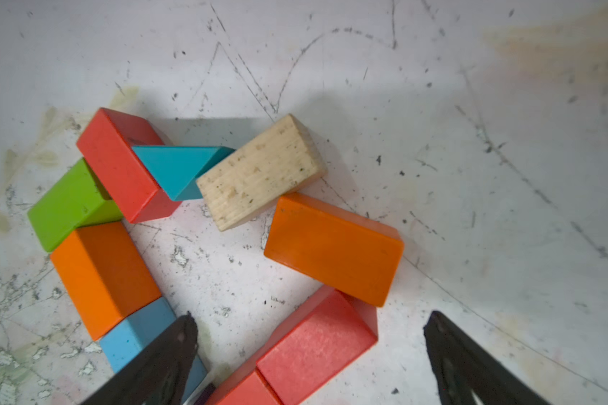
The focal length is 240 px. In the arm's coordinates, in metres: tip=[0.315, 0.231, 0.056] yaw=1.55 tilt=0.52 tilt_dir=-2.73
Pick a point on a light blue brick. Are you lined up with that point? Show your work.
Light blue brick: at (122, 343)
Spot straight below the gripper: (318, 306)
Offset right in the image ≈ -0.119 m
Offset up in the image ≈ -0.034 m
Image right, in the arm's axes = (cos(yaw), sin(yaw)) = (cos(1.55), sin(1.55)) = (0.021, 1.000)
Image up, in the arm's axes = (-sin(yaw), cos(yaw)) = (-1.000, 0.021)
Move = offset right × image right + offset up × image up = -0.119 × (0.021, 1.000) + (-0.034) × (-1.000, 0.021) = (0.032, -0.120) m
Target = tip + move = (0.315, 0.231) + (0.032, -0.120) = (0.347, 0.111) m
Length of the move = √(0.032² + (-0.120)²) = 0.124 m
Lined up (within 0.02 m)? 0.124 ≥ 0.02, so no
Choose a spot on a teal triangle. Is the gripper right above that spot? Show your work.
Teal triangle: at (175, 165)
Spot straight below the gripper: (318, 306)
Offset right in the image ≈ -0.076 m
Offset up in the image ≈ 0.062 m
Image right, in the arm's axes = (cos(yaw), sin(yaw)) = (cos(1.55), sin(1.55)) = (0.021, 1.000)
Image up, in the arm's axes = (-sin(yaw), cos(yaw)) = (-1.000, 0.021)
Move = offset right × image right + offset up × image up = -0.076 × (0.021, 1.000) + 0.062 × (-1.000, 0.021) = (-0.064, -0.075) m
Target = tip + move = (0.315, 0.231) + (-0.064, -0.075) = (0.251, 0.156) m
Length of the move = √((-0.064)² + (-0.075)²) = 0.099 m
Lined up (within 0.02 m)? 0.099 ≥ 0.02, so no
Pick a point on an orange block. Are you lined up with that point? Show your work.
Orange block: at (103, 273)
Spot straight below the gripper: (318, 306)
Offset right in the image ≈ -0.133 m
Offset up in the image ≈ 0.003 m
Image right, in the arm's axes = (cos(yaw), sin(yaw)) = (cos(1.55), sin(1.55)) = (0.021, 1.000)
Image up, in the arm's axes = (-sin(yaw), cos(yaw)) = (-1.000, 0.021)
Move = offset right × image right + offset up × image up = -0.133 × (0.021, 1.000) + 0.003 × (-1.000, 0.021) = (-0.006, -0.133) m
Target = tip + move = (0.315, 0.231) + (-0.006, -0.133) = (0.309, 0.098) m
Length of the move = √((-0.006)² + (-0.133)²) = 0.133 m
Lined up (within 0.02 m)? 0.133 ≥ 0.02, so no
